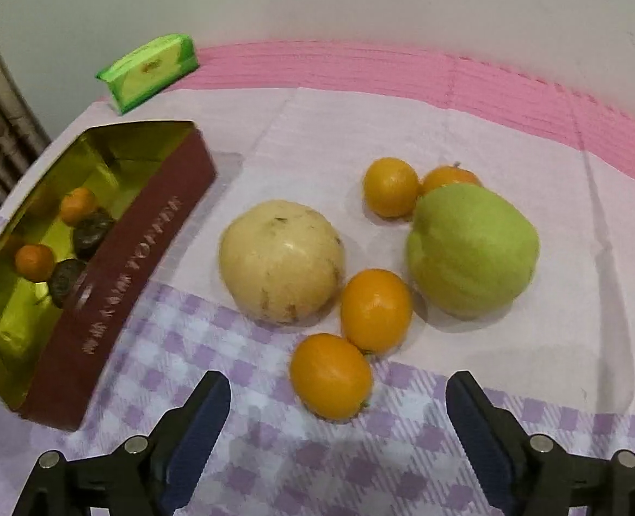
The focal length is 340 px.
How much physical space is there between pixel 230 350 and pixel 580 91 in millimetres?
481

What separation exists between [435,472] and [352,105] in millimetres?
294

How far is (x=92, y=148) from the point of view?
0.922 ft

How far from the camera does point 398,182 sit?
0.188m

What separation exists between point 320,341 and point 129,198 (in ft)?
0.727

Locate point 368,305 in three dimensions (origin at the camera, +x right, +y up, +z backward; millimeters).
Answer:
(22, -21, -146)

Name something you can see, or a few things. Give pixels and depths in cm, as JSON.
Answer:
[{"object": "green fruit", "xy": [473, 249], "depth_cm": 12.6}, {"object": "pale yellow round fruit", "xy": [282, 260], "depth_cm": 14.8}]

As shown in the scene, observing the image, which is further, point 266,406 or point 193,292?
point 193,292

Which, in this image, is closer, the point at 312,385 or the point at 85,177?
the point at 312,385

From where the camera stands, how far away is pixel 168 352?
175 mm

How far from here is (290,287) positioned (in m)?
0.149

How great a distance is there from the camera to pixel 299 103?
0.989 ft

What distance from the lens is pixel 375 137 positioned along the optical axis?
0.847ft

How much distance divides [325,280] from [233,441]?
93 millimetres

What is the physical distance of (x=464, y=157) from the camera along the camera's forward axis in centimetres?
23.6

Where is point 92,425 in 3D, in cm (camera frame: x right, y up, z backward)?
(-14.2, -9.8, -15.2)

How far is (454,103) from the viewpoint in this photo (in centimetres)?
28.5

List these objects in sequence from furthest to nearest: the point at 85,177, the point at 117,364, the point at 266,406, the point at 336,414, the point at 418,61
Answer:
the point at 418,61, the point at 85,177, the point at 117,364, the point at 266,406, the point at 336,414
